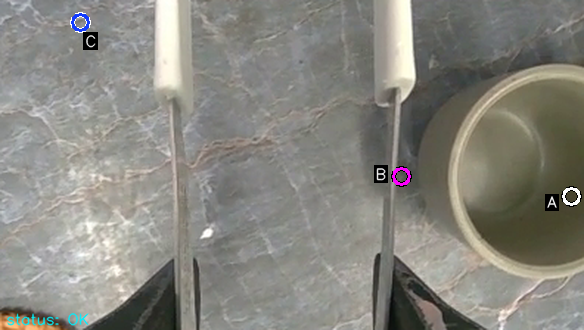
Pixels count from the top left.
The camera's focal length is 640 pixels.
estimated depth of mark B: 24 cm
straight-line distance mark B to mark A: 6 cm
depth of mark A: 22 cm
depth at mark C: 23 cm
